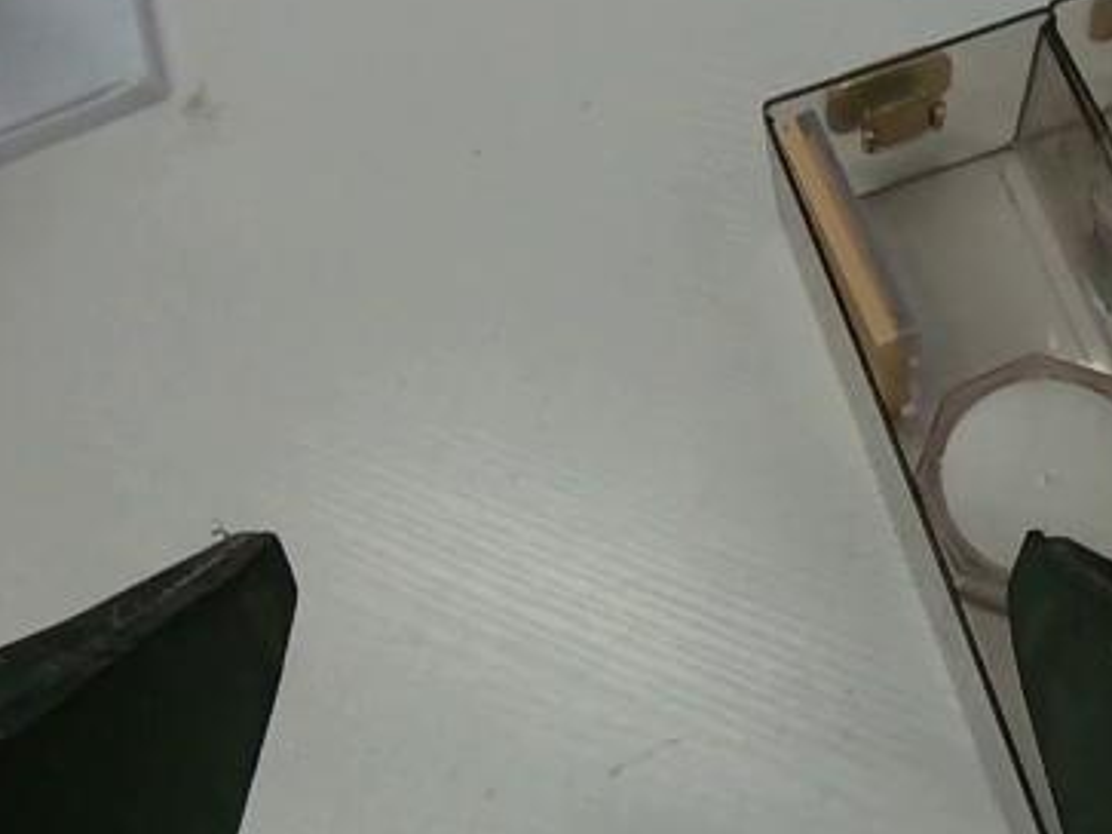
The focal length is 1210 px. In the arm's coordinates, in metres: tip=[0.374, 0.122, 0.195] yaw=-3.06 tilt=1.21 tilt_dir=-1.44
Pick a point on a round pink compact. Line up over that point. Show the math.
Round pink compact: at (1046, 464)
Spot straight below the gripper: (760, 713)
Offset right in the image ≈ 0.078 m
Offset up in the image ≈ 0.058 m
Image right, in the arm's axes = (cos(yaw), sin(yaw)) = (cos(-3.06), sin(-3.06)) = (-0.997, -0.082)
Image up, in the arm's axes = (-sin(yaw), cos(yaw)) = (0.082, -0.997)
Move = offset right * image right + offset up * image up = 0.078 * (-0.997, -0.082) + 0.058 * (0.082, -0.997) = (-0.073, -0.064) m
Goal = tip + move = (0.374, 0.122) + (-0.073, -0.064) = (0.301, 0.058) m
Distance to move = sqrt((-0.073)^2 + (-0.064)^2) = 0.097 m
Lined up before the move (within 0.02 m)? 0.097 >= 0.02, so no
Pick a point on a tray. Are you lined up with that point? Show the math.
Tray: at (899, 320)
Spot straight below the gripper: (760, 713)
Offset right in the image ≈ 0.042 m
Offset up in the image ≈ 0.084 m
Image right, in the arm's axes = (cos(yaw), sin(yaw)) = (cos(-3.06), sin(-3.06)) = (-0.997, -0.082)
Image up, in the arm's axes = (-sin(yaw), cos(yaw)) = (0.082, -0.997)
Move = offset right * image right + offset up * image up = 0.042 * (-0.997, -0.082) + 0.084 * (0.082, -0.997) = (-0.035, -0.087) m
Goal = tip + move = (0.374, 0.122) + (-0.035, -0.087) = (0.339, 0.035) m
Distance to move = sqrt((-0.035)^2 + (-0.087)^2) = 0.094 m
Lined up (within 0.02 m)? 0.094 >= 0.02, so no
